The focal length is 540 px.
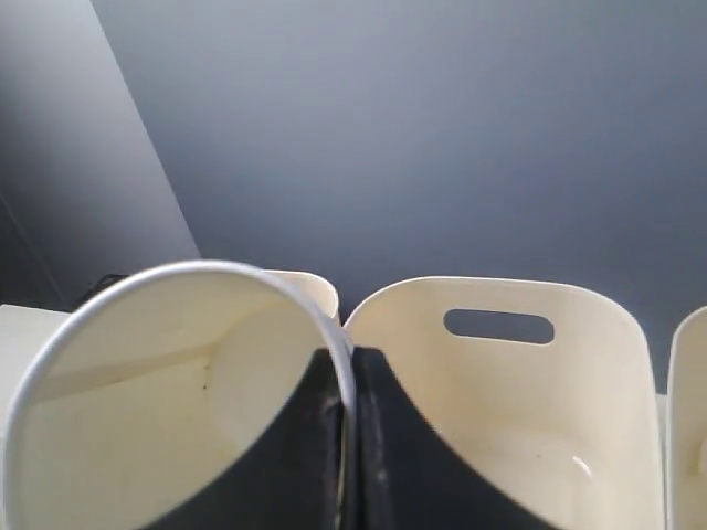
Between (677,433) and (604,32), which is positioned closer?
(677,433)

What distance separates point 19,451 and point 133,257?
3.976 feet

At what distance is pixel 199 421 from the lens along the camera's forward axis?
155 millimetres

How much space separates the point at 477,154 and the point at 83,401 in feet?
2.160

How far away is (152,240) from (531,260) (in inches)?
30.98

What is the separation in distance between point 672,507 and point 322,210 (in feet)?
2.337

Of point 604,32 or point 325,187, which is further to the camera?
point 325,187

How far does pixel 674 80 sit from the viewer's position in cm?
59.1

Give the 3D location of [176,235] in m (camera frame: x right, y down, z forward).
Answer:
(-0.360, -0.014, 1.120)

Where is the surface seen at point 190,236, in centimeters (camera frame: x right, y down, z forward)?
(-32.5, -1.1, 109.9)

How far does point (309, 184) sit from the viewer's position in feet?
2.857

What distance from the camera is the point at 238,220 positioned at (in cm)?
99.2

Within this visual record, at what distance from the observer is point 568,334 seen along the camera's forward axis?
35.8 cm

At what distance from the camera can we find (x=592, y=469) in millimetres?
384

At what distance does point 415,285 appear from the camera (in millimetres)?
385

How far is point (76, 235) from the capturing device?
1298 mm

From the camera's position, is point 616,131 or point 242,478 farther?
point 616,131

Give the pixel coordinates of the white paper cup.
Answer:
[167,387]
